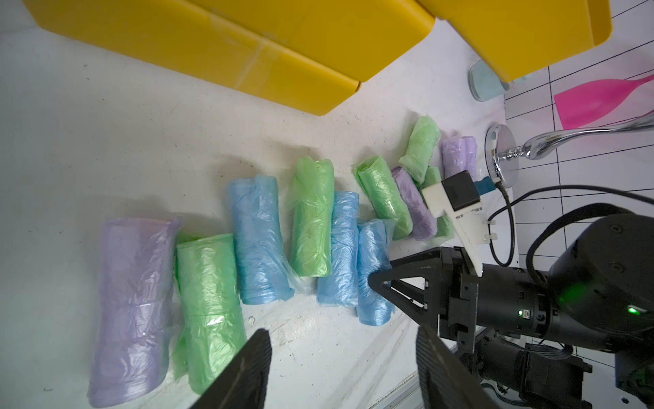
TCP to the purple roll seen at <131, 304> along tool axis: 1.5 in
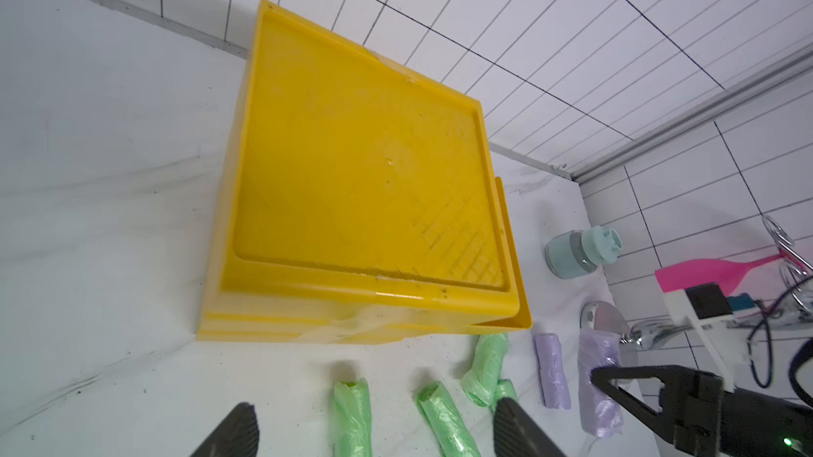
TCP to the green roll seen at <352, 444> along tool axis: 5.5 in
